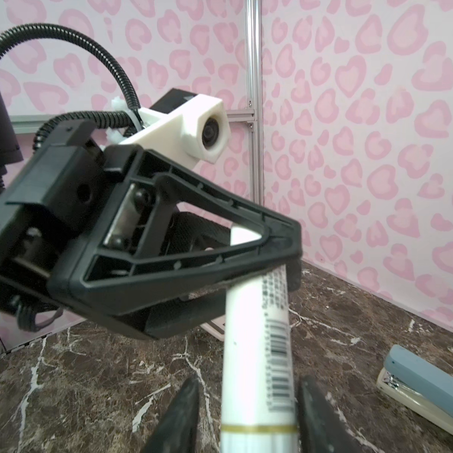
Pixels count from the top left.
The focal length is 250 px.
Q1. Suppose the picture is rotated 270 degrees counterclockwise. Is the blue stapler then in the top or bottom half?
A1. bottom

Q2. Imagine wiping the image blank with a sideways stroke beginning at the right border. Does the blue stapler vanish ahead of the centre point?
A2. yes

